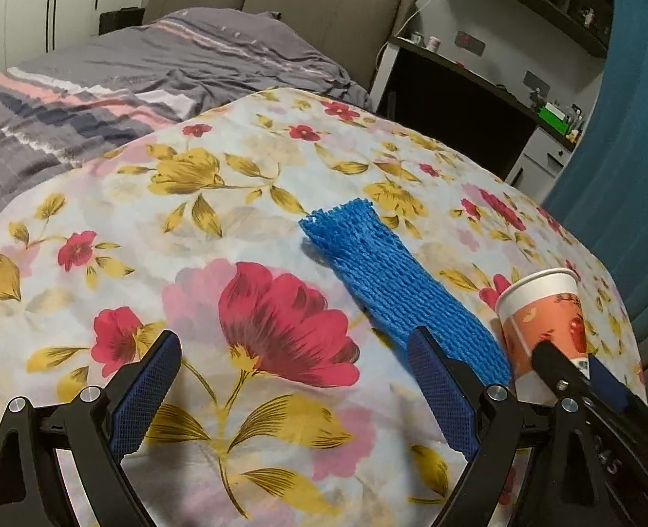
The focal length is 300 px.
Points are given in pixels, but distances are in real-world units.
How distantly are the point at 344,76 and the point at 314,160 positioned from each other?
1177 millimetres

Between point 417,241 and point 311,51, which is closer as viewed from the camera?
point 417,241

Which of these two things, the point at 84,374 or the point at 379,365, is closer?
the point at 84,374

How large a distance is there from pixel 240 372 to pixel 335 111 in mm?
393

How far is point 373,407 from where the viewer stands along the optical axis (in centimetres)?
13.2

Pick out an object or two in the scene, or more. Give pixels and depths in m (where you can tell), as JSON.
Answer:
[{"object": "grey striped duvet", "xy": [102, 88], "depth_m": 0.525}, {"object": "cup", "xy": [544, 317], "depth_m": 0.143}, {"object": "sheet", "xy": [200, 196], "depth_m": 0.194}, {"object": "net", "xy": [400, 288]}]

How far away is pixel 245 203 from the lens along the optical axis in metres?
0.203

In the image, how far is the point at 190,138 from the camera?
0.241 meters

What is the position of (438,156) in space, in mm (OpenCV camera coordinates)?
(174, -156, 401)

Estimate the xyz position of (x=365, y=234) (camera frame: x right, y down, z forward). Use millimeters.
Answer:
(30, -21, 210)

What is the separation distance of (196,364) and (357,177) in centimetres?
22.0

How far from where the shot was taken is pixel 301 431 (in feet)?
0.375

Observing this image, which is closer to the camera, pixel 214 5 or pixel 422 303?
pixel 422 303

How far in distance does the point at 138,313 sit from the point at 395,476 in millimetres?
147

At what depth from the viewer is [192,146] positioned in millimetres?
235

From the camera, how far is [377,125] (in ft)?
1.348

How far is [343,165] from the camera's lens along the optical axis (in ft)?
0.930

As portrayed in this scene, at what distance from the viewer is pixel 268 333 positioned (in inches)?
5.63
